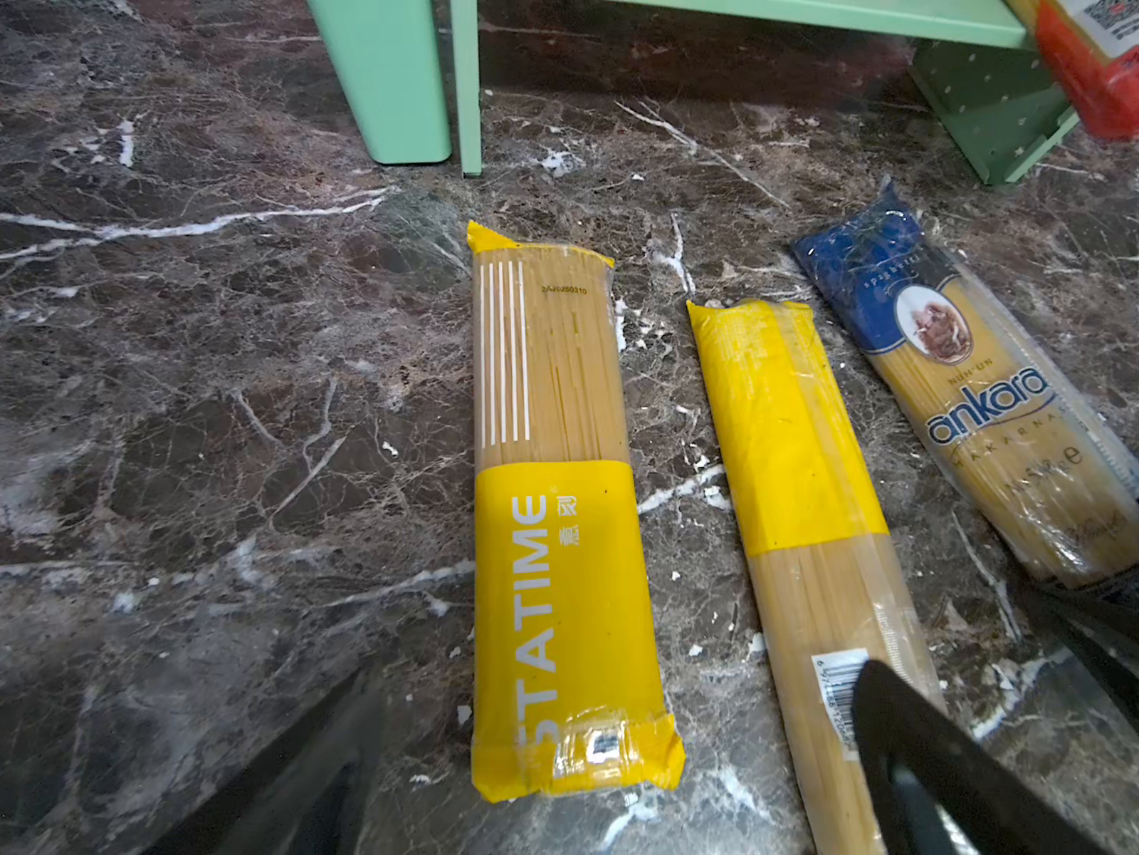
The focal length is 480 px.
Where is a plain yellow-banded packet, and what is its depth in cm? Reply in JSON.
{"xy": [575, 728], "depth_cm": 18.4}
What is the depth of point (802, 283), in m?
0.365
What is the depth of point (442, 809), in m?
0.192
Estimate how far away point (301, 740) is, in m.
0.072
